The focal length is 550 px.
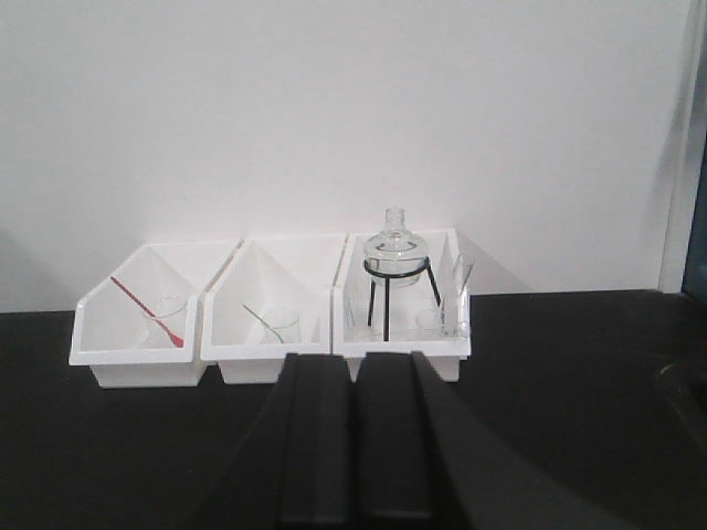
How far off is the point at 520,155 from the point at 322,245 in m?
0.30

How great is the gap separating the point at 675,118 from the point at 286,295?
0.57m

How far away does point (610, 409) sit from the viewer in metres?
0.57

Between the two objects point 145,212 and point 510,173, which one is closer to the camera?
point 510,173

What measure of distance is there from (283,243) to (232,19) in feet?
1.01

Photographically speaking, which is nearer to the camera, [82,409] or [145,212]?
[82,409]

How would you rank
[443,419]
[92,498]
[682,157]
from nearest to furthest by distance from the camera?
[443,419], [92,498], [682,157]

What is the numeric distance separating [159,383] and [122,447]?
0.10 m

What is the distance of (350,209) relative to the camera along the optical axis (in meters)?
0.78

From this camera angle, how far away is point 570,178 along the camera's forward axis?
0.74 m

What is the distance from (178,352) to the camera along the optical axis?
631 millimetres

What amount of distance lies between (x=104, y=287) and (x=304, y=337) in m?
0.27

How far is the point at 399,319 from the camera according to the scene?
2.199 feet

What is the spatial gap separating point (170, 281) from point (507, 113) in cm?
53.3

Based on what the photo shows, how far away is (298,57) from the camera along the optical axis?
2.302 feet

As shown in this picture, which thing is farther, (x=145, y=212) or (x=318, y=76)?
(x=145, y=212)

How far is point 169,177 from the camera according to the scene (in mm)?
782

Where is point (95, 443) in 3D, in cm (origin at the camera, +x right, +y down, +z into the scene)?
(-28.0, 21.2, 59.3)

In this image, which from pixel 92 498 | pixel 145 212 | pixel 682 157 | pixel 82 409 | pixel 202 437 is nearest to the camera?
pixel 92 498

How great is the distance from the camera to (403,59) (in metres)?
0.69

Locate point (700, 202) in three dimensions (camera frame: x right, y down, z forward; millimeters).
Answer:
(454, -60, 720)

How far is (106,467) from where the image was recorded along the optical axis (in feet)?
1.83

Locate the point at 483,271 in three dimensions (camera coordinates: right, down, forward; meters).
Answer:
(0.191, 0.034, 0.806)
